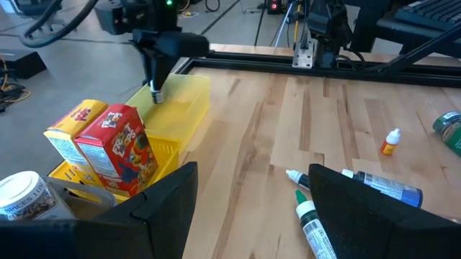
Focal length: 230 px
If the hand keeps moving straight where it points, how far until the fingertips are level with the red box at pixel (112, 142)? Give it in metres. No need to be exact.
~0.16 m

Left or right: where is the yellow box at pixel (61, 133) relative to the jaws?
left

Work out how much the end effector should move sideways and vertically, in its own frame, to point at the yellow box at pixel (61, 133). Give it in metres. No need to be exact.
left by 0.21 m and down by 0.04 m

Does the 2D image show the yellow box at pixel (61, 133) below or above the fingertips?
above

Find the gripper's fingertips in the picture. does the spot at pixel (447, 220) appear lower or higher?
lower

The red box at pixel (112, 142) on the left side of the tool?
yes

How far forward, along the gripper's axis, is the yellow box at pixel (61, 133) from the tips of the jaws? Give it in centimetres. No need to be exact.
~16 cm

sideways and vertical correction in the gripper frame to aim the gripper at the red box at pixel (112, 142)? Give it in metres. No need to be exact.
left by 0.15 m and down by 0.05 m

